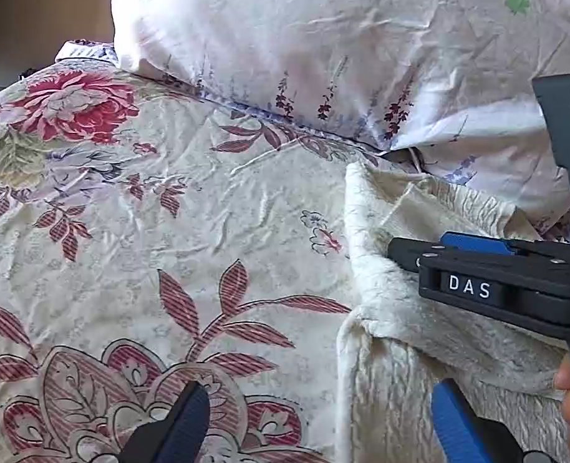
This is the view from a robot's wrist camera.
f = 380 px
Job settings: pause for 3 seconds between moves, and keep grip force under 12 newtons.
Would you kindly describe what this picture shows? A black and blue gripper marked "DAS" is over a cream, textured cloth lying on a floral bedspread, with a pale flower-patterned pillow behind it.
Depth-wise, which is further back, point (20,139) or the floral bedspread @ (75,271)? point (20,139)
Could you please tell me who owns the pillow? I'm sorry, but the photo can't tell me who owns the pillow.
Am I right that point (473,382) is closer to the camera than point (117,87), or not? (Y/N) Y
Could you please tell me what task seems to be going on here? A gripper seems to be folding or handling a piece of fabric on a bed.
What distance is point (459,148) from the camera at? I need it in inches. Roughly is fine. about 13 inches
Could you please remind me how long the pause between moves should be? The pause between moves should be 3 seconds.
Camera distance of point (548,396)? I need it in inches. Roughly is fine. about 8 inches
